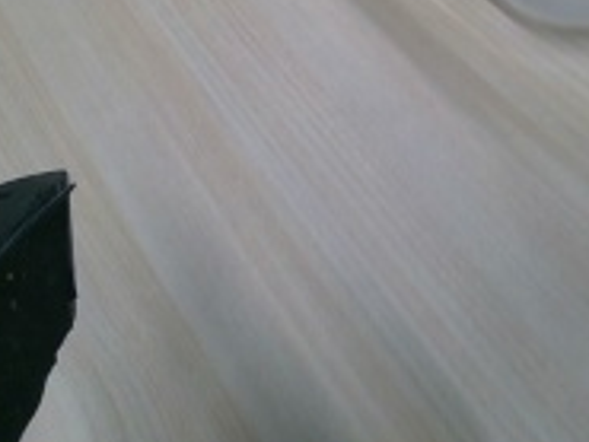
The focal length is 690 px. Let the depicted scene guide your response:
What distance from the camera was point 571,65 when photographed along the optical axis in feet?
0.566

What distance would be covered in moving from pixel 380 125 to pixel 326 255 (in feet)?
0.119

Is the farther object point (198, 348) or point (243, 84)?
point (243, 84)

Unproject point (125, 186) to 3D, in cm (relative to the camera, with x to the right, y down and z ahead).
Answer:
(-3.9, -0.8, 15.9)

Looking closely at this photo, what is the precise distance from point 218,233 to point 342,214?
28mm

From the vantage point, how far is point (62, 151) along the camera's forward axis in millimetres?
164

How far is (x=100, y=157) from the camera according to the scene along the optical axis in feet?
0.533

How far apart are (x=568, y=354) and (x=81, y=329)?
9.8 cm

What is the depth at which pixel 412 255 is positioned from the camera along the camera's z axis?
0.495 ft

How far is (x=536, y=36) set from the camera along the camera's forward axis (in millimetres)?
177

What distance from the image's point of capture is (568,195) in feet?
0.514

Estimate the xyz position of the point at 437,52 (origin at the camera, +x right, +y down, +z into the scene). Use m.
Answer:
(0.036, -0.043, 0.175)

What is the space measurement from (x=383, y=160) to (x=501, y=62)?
0.043m

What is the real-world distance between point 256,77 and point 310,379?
0.248ft

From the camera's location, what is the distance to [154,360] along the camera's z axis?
0.465 feet

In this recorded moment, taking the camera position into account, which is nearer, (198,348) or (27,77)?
(198,348)

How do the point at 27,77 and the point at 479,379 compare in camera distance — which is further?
the point at 27,77

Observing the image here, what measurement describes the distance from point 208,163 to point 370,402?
64 millimetres

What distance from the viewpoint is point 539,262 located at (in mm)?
150

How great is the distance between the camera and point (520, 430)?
5.34 inches

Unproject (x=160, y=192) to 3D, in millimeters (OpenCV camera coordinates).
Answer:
(-31, -7, 158)
